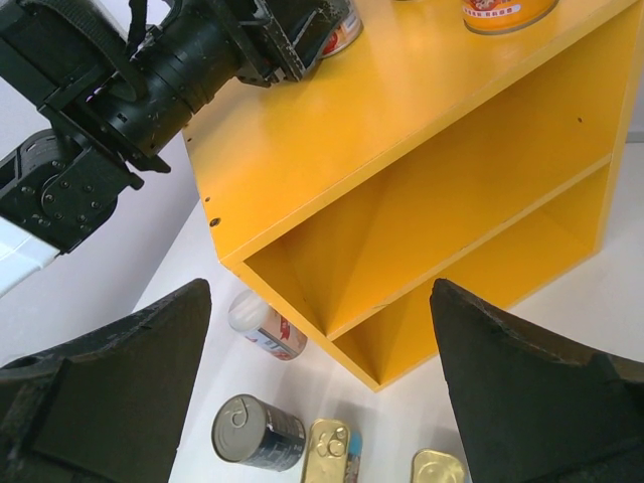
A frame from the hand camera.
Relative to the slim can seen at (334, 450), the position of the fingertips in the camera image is higher.
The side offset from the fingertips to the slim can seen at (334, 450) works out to 1.3cm right.
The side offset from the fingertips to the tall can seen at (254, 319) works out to 9.1cm left.
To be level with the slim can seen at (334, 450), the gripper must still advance 1.5cm.
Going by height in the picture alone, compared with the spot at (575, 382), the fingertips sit higher.
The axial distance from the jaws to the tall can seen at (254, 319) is 16.5cm.
